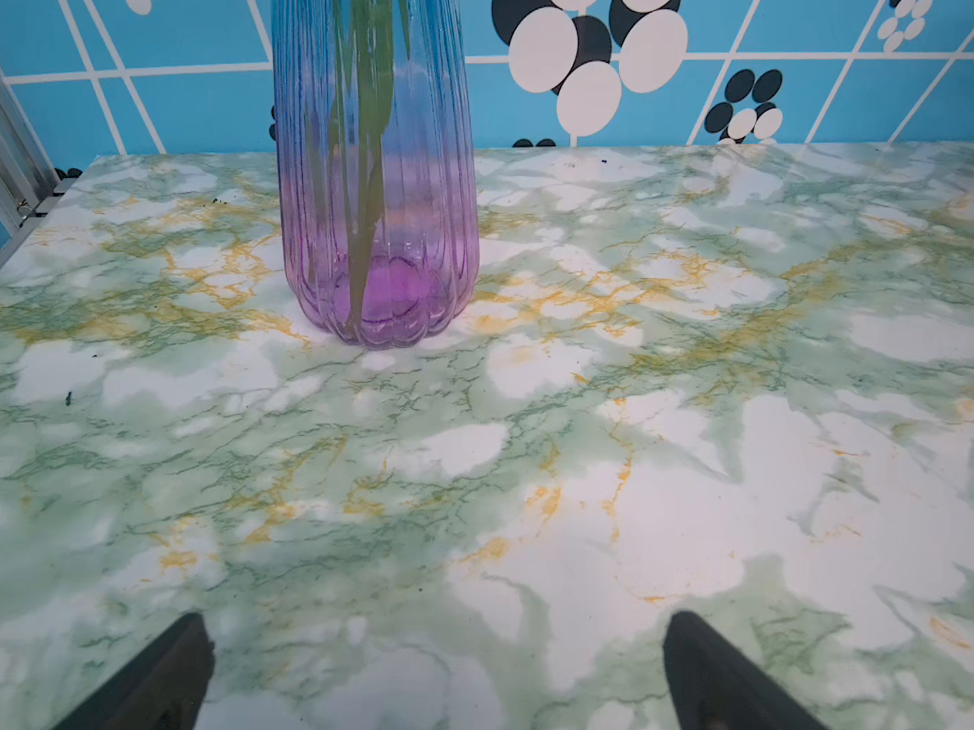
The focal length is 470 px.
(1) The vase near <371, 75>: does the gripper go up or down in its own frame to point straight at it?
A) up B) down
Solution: A) up
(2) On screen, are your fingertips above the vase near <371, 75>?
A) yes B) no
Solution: B) no
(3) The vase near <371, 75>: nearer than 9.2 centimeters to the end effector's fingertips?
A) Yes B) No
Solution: B) No
